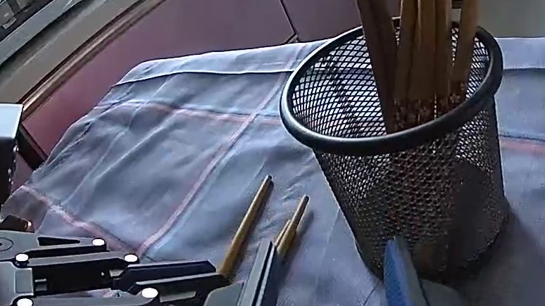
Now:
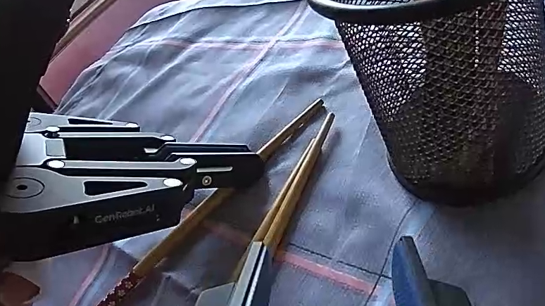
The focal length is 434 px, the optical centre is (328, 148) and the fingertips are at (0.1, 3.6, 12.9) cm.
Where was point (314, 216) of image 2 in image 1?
[290, 292]
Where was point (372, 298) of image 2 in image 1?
out of view
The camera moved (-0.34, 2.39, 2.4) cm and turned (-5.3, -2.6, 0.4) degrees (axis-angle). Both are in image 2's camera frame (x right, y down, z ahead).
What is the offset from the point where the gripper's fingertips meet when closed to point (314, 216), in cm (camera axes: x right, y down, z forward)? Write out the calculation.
Match in image 1: (290, 292)
Lens distortion: too large to triangulate
Estimated depth ~ 20.4 cm
Right of the camera = (x - centre x) * depth / focal length = (314 - 328) * 20.4 / 434 = -0.7 cm
Down from the camera = (y - centre y) * depth / focal length = (216 - 148) * 20.4 / 434 = 3.2 cm
From the fingertips = (right, down, depth) - fingertips = (-0.7, 3.2, 20.4) - (0.1, 3.6, 12.9) = (-0.8, -0.4, 7.5) cm
Between the fingers? no
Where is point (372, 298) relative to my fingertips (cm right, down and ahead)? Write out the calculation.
Match in image 1: out of view, so can't triangulate
Estimated depth ~ 16.4 cm
Right of the camera ~ 1.8 cm
Down from the camera ~ 6.0 cm
From the fingertips = (right, down, depth) - fingertips = (1.8, 6.0, 16.4) - (0.1, 3.6, 12.9) = (1.7, 2.4, 3.5) cm
Between the fingers? no
